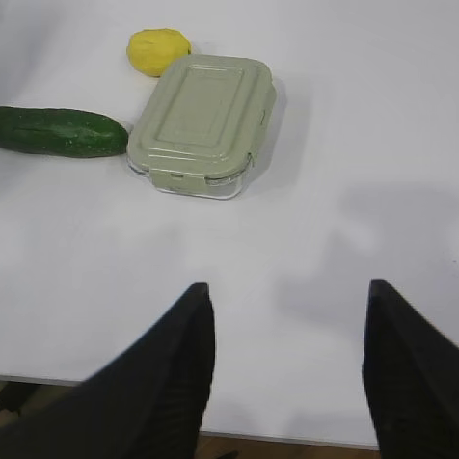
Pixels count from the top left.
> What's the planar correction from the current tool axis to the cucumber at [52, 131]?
To line the gripper up with the cucumber at [52, 131] in its own frame, it should move 20.7 cm to the left and 3.8 cm down.
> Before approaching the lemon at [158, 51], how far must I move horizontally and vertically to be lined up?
That's 12.5 cm to the left and 2.2 cm up.
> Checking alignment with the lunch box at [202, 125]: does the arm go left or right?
Should be left.
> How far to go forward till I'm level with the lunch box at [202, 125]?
Close to 30.0 cm.
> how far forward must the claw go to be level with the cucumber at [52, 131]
Estimated 33.3 cm.
